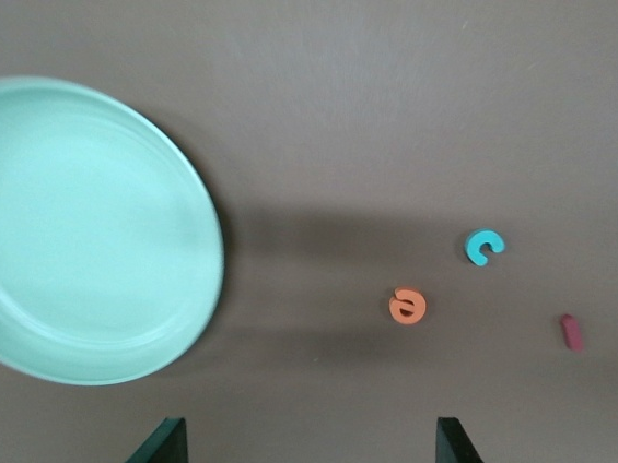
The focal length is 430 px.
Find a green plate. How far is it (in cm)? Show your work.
Position in the image: (106, 251)
Endpoints: (104, 95), (104, 383)
Size in pixels = 383 - 95 = 288 px
Physical size ≈ 19.0 cm
Distance from the camera = focal length * physical size / size in pixels = 430 * 19.0 / 288 = 28.4 cm
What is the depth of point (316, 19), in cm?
25.4
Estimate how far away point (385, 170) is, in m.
0.279
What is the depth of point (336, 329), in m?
0.311
